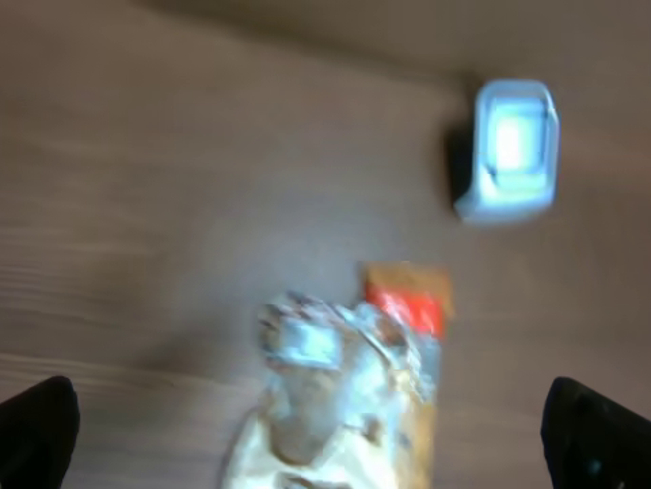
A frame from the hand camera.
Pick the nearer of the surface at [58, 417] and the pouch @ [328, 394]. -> the surface at [58, 417]
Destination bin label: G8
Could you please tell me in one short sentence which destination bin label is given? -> The destination bin label given is G8.
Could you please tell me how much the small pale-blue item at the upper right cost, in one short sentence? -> I'm sorry, but I can't tell its price from the photo.
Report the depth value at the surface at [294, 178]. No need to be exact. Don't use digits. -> forty-eight centimetres
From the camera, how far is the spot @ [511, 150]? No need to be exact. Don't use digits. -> forty-six centimetres
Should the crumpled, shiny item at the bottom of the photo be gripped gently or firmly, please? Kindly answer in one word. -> Gently
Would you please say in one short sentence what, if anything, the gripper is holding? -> The gripper doesn't appear to be holding anything.
